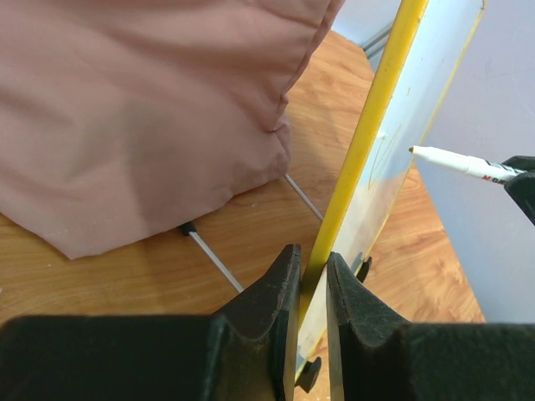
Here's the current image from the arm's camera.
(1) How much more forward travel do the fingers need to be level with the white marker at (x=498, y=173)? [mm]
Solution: 53 millimeters
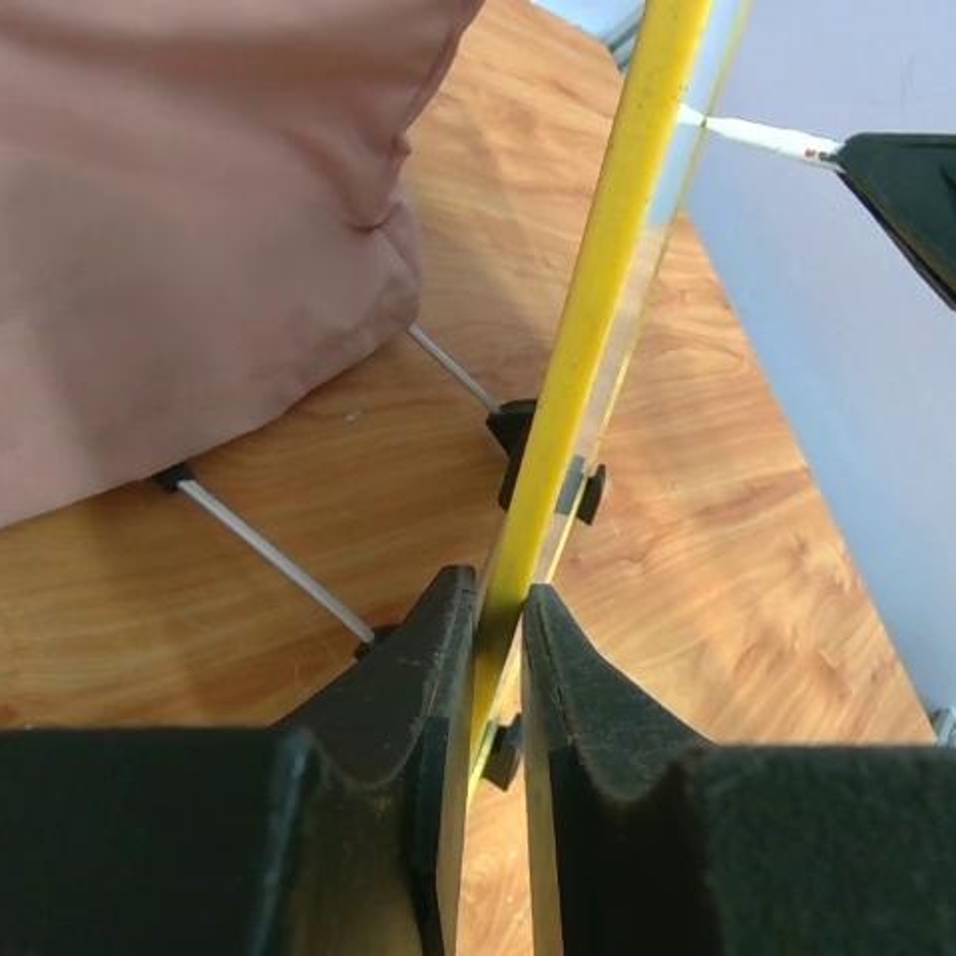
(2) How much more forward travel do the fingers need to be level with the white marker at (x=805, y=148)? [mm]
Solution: 221 millimeters
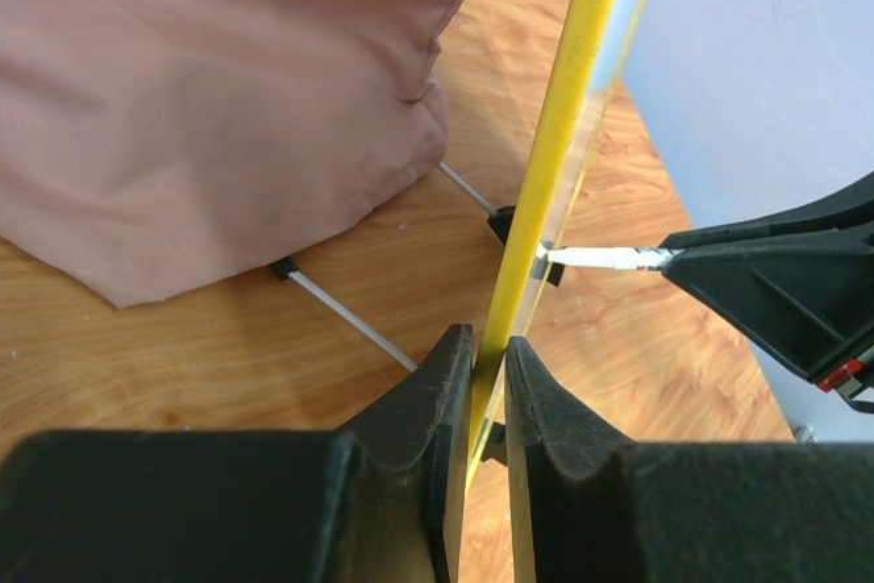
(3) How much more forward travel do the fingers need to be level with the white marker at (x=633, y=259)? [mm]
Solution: 81 millimeters
